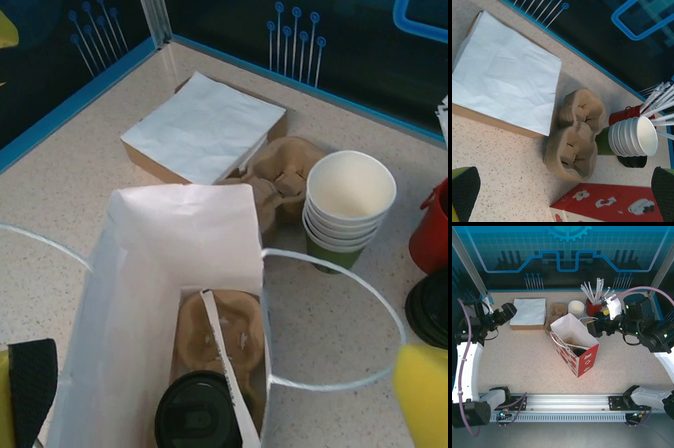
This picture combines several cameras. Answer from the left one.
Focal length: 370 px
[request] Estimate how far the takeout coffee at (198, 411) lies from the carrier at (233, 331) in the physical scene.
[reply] 15.1 cm
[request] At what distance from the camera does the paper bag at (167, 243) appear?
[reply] 36.0 cm
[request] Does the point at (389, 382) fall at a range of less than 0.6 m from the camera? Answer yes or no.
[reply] Yes
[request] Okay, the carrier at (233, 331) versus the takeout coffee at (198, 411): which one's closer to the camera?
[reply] The takeout coffee
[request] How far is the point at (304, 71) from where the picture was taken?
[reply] 72.4 cm
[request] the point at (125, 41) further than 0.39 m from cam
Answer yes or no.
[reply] Yes
